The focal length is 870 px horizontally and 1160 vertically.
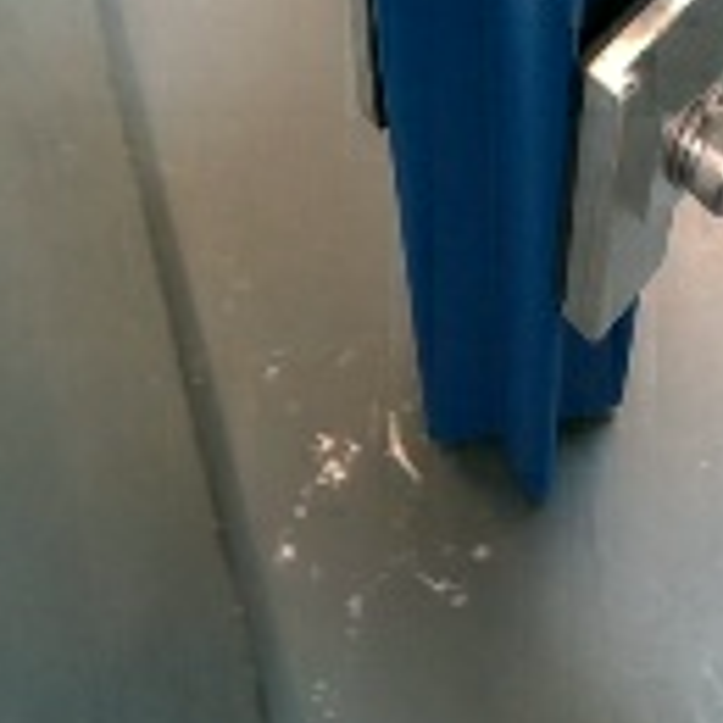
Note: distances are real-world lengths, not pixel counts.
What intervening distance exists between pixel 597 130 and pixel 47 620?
104 millimetres

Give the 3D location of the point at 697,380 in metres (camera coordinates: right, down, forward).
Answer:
(0.075, 0.003, 0.187)

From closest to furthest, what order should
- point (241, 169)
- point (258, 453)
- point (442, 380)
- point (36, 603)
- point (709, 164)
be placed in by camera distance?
point (709, 164)
point (36, 603)
point (442, 380)
point (258, 453)
point (241, 169)

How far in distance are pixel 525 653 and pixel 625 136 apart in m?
0.087

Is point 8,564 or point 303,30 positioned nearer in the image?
point 8,564

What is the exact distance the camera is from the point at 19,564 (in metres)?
0.150

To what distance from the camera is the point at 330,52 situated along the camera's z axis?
0.247 metres

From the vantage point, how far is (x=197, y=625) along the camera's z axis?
6.40 inches

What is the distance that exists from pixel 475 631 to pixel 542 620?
0.044 ft

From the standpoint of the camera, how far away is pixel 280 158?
9.15 inches

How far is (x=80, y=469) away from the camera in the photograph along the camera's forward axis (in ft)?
0.546

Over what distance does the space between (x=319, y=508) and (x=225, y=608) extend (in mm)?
29

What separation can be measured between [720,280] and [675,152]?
0.095 m

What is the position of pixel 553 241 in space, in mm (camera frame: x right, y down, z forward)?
(30, -14, 135)

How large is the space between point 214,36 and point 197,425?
9.8 centimetres

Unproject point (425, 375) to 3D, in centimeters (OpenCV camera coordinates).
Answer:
(1.3, 0.2, 17.4)

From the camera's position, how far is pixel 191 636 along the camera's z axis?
0.161 m

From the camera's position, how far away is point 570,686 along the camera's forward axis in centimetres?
16.5

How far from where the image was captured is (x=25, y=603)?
147mm

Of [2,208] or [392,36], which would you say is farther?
[2,208]

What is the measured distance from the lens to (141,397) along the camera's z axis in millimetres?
184

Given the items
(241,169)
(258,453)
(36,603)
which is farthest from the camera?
(241,169)

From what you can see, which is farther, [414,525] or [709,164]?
[414,525]
